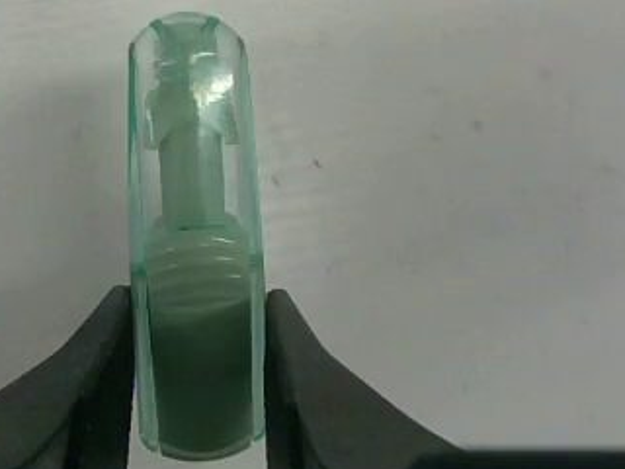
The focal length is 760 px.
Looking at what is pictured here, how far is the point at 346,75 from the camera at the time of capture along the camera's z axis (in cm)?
20.0

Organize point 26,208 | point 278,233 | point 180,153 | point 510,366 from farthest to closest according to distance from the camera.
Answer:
point 510,366 > point 278,233 > point 26,208 > point 180,153

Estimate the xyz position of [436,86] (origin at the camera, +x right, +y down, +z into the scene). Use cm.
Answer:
(3.3, -4.0, 21.0)

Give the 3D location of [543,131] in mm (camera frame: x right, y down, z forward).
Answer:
(66, -30, 226)

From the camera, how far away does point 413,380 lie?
0.745 feet

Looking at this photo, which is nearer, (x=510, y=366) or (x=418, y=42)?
(x=418, y=42)

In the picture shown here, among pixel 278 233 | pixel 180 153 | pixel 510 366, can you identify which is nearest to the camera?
pixel 180 153

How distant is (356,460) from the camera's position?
7.5 cm

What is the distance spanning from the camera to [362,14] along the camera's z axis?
0.651ft

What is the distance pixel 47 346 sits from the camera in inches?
7.33

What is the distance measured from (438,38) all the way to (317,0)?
36mm

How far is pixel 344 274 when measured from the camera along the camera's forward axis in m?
0.212

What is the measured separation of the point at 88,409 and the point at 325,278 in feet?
0.408

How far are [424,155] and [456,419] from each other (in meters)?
0.082

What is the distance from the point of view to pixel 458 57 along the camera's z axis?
211mm

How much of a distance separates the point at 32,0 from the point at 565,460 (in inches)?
6.51

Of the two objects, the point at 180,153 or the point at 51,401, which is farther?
the point at 180,153

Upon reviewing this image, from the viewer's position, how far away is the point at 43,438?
0.260ft

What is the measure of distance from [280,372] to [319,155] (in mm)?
104

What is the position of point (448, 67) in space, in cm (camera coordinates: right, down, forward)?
(3.6, -4.5, 21.0)

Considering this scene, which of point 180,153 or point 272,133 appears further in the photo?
point 272,133

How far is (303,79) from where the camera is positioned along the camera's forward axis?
196 mm

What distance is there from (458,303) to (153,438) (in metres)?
0.115
